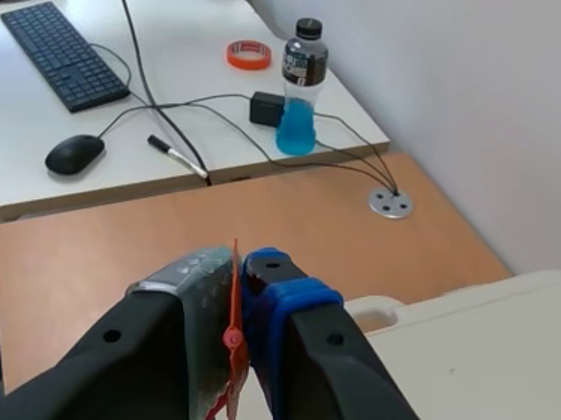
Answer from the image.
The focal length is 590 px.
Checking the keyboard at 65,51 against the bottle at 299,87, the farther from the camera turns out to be the keyboard.
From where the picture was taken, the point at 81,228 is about 34 inches away.
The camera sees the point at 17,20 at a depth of 50 inches.
